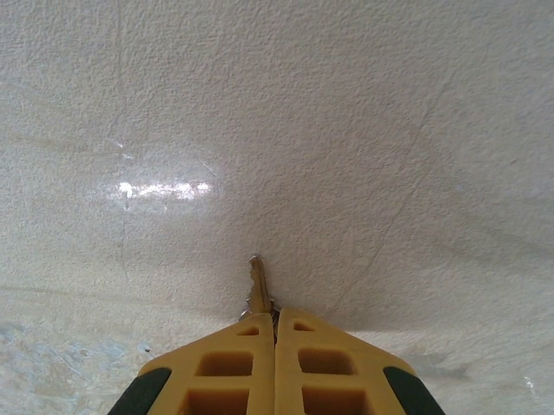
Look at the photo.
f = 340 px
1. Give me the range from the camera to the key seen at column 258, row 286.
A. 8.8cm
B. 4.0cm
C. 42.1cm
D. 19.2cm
A
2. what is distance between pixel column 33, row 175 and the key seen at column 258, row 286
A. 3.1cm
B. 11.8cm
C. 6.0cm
C
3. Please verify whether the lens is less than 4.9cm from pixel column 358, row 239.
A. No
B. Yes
A
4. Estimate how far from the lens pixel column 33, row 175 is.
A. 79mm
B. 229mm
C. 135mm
A
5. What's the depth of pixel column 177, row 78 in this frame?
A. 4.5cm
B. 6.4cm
B
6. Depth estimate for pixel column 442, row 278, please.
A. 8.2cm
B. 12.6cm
A
